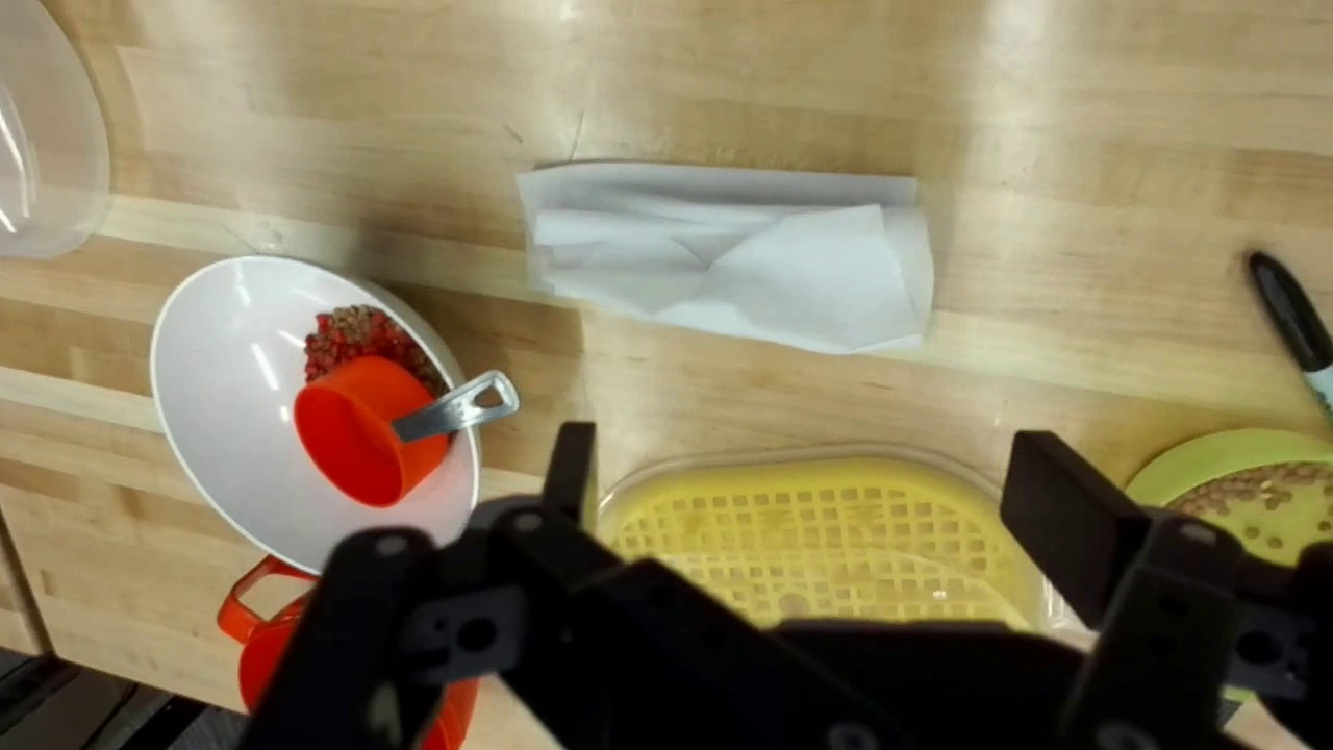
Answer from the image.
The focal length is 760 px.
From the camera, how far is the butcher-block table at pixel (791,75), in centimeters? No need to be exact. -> 31
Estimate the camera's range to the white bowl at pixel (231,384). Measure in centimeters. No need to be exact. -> 40
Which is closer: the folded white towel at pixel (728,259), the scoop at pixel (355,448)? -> folded white towel
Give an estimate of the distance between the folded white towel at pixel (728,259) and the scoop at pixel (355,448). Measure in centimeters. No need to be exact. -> 23
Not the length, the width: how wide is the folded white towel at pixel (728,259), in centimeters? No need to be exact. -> 7
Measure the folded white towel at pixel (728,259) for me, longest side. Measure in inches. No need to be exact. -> 7
